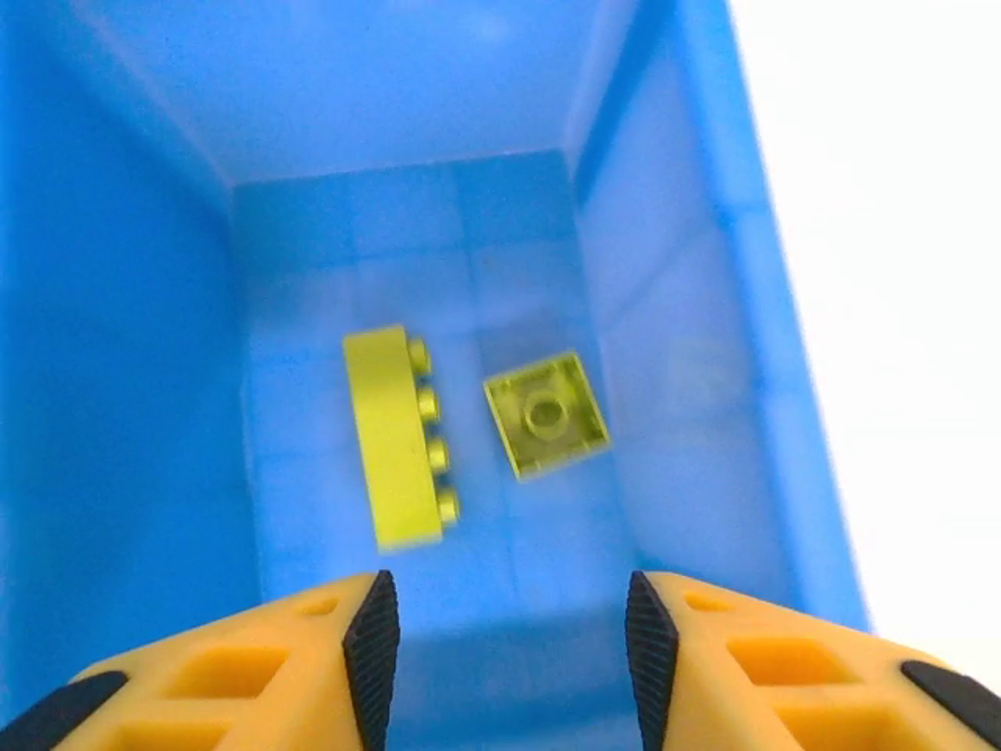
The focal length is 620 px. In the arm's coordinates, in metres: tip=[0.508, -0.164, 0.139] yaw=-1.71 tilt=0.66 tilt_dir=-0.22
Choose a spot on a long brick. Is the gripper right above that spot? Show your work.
Long brick: at (391, 438)
Spot straight below the gripper: (489, 549)
Error right in the image ≈ -0.029 m
Error up in the image ≈ 0.034 m
Image right, in the arm's axes = (cos(yaw), sin(yaw)) = (cos(-1.71), sin(-1.71)) = (-0.139, -0.990)
Image up, in the arm's axes = (-sin(yaw), cos(yaw)) = (0.990, -0.139)
Move = error right * image right + error up * image up = -0.029 * (-0.139, -0.990) + 0.034 * (0.990, -0.139) = (0.038, 0.024) m
Goal = tip + move = (0.508, -0.164) + (0.038, 0.024) = (0.546, -0.140) m
Length of the move = sqrt(0.038^2 + 0.024^2) = 0.045 m
Lined up (within 0.02 m)? 0.045 >= 0.02, so no
